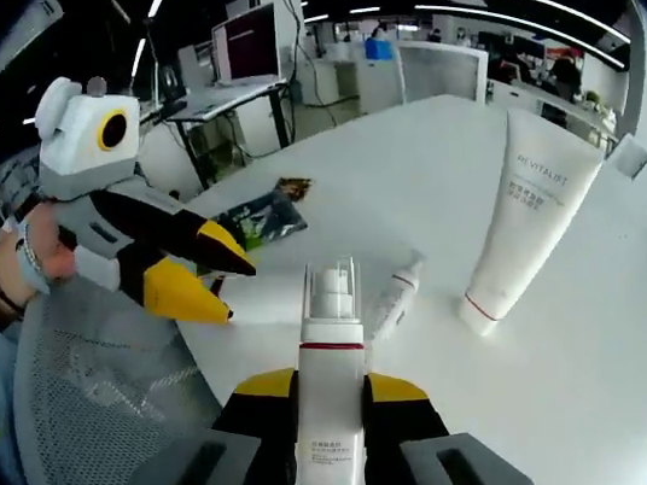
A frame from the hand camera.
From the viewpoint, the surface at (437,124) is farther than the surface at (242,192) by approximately 15 cm.
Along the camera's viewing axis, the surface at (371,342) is 19 cm out.
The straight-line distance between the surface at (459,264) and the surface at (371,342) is 14 cm.
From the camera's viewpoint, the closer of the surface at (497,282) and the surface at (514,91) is the surface at (497,282).
